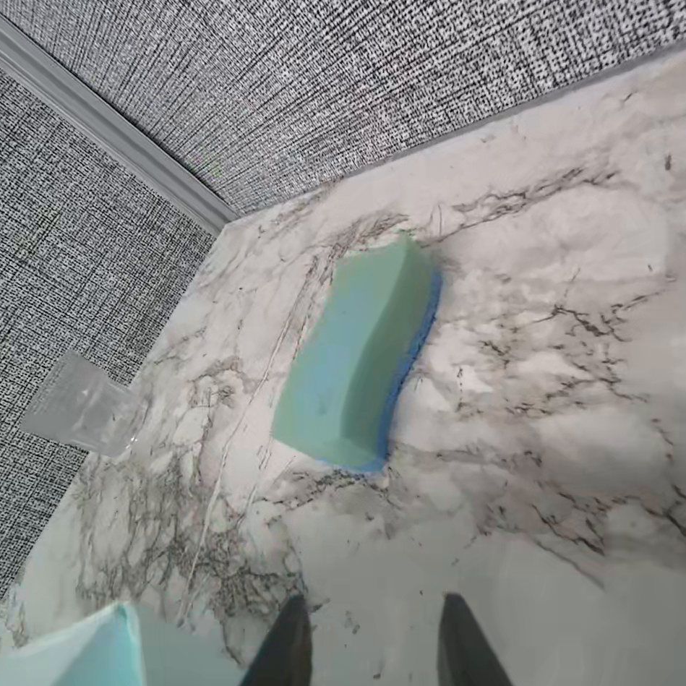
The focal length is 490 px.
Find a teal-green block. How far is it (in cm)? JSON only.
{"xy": [354, 357], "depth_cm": 22.9}
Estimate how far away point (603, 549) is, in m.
0.14
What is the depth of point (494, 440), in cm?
19.0
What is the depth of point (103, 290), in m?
0.67
